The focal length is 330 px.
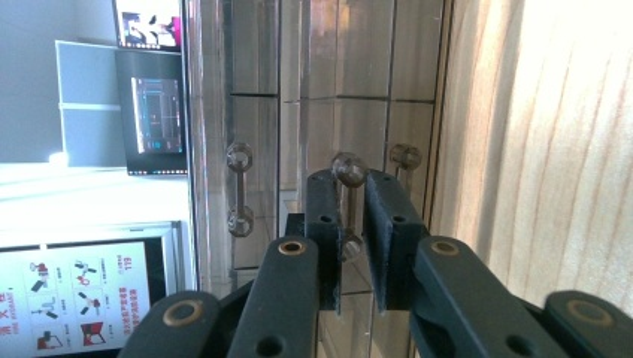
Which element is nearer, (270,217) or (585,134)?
(585,134)

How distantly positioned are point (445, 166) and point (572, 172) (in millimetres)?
56

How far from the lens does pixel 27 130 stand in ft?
5.68

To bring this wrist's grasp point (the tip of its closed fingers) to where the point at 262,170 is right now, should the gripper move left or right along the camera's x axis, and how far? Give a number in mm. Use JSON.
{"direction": "left", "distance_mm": 31}

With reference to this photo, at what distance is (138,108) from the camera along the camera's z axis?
1664 millimetres

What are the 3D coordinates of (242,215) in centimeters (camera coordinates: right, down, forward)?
(-2.8, 1.4, 12.4)

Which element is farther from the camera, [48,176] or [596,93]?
[48,176]

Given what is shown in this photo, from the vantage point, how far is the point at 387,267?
76mm

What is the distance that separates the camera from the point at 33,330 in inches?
53.05

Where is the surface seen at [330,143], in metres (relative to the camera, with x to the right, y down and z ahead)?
(0.005, -0.013, 0.116)

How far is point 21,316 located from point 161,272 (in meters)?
0.56

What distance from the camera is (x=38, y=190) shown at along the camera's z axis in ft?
5.22

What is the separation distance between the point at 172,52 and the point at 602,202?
1.87m

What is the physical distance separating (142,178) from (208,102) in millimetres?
1825

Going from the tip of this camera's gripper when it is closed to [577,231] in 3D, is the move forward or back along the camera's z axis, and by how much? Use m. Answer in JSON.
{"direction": "back", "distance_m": 0.025}

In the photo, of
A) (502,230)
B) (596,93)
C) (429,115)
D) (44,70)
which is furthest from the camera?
(44,70)

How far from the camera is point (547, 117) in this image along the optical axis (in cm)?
9.6

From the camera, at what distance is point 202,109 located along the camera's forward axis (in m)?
0.12

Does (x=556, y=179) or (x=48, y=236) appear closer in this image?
(x=556, y=179)

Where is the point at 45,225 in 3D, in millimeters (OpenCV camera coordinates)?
(-1126, 195, 1332)

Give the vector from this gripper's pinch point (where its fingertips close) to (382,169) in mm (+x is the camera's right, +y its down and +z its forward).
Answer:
(16, -11, 15)

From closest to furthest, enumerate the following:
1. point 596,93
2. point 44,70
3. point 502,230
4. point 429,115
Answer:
point 596,93, point 502,230, point 429,115, point 44,70

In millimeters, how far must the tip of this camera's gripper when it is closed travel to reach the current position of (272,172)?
31

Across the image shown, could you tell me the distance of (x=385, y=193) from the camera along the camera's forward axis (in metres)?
0.09

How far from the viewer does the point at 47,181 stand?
66.02 inches

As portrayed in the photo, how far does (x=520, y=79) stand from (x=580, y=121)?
0.97 inches

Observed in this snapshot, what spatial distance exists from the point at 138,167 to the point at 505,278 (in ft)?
6.27
